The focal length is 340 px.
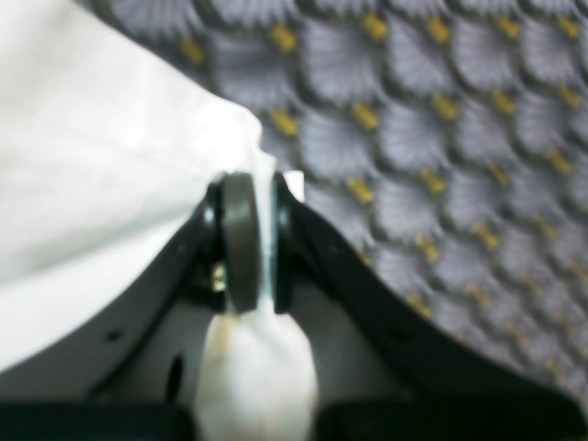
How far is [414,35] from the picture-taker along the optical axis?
0.117 metres

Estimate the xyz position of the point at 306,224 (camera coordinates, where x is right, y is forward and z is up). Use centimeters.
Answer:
(0.3, 9.1, -0.1)

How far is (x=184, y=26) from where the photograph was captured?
101 millimetres

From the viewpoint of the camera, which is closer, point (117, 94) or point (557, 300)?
point (117, 94)

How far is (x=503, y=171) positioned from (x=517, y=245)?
3.5 centimetres

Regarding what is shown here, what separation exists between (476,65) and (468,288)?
8.9 centimetres

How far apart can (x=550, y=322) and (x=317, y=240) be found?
152 mm

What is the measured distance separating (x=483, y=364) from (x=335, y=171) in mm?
79

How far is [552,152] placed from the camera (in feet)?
0.473

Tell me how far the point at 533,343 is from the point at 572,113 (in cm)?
10.7

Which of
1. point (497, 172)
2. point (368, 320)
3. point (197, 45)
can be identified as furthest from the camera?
point (497, 172)

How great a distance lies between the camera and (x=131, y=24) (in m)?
0.097

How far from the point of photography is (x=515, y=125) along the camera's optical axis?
0.136 metres

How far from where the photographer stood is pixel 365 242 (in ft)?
0.438

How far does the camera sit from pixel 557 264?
16.3 cm

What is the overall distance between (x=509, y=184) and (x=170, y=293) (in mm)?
138

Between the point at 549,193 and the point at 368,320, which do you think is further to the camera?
the point at 549,193

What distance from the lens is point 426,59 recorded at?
120 mm

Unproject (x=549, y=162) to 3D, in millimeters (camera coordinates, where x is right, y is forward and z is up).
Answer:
(102, 145, 23)

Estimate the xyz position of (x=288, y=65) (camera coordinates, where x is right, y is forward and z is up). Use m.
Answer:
(-0.002, 0.110, 0.051)

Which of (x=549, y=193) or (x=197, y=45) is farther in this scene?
(x=549, y=193)

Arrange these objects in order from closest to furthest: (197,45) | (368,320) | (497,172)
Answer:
(368,320) < (197,45) < (497,172)

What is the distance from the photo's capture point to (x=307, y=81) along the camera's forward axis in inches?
4.43
